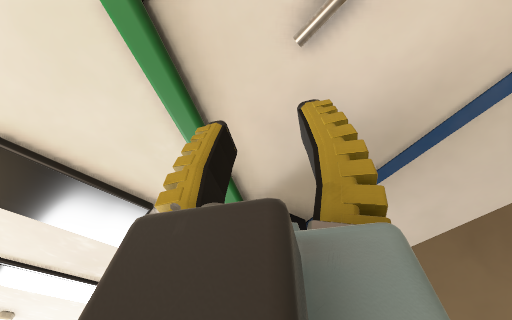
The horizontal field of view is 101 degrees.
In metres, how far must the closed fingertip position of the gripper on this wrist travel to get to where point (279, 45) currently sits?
0.123

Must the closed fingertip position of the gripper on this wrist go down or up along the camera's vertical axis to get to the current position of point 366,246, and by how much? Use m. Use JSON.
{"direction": "down", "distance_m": 0.037}

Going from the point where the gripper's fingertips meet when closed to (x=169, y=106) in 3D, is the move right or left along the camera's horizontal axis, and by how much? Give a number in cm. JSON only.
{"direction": "left", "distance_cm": 10.5}

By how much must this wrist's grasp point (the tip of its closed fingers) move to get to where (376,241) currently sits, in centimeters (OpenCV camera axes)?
(2.1, 3.6, -9.5)

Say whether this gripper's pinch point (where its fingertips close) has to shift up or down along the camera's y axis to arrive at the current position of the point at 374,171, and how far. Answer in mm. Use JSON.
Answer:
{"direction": "down", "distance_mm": 22}

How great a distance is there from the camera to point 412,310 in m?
0.037

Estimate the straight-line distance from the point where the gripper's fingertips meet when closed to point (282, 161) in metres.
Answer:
0.175

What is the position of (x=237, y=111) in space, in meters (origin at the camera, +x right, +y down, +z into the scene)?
(-0.023, -0.060, 0.263)

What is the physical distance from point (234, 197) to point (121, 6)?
10.38 inches

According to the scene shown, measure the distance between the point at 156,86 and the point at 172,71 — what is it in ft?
0.083

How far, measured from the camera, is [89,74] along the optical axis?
241mm

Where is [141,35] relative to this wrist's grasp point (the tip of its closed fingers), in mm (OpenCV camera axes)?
(-113, -98, 56)

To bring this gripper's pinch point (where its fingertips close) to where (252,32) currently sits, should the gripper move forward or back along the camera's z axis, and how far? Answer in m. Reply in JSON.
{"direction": "forward", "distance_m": 0.066}

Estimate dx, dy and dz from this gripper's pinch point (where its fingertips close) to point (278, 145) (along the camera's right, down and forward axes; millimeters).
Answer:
(25, -3, 152)

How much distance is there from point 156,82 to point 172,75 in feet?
0.064

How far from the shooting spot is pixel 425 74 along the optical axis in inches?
8.86

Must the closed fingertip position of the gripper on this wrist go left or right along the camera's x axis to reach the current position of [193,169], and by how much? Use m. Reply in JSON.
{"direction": "left", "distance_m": 0.037}

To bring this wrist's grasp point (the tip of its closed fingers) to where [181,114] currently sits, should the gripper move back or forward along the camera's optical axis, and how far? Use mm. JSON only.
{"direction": "forward", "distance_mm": 107}

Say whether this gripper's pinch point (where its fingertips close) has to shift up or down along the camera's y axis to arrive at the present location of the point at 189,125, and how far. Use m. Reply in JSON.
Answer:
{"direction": "up", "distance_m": 0.024}

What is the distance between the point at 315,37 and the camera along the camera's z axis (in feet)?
0.681
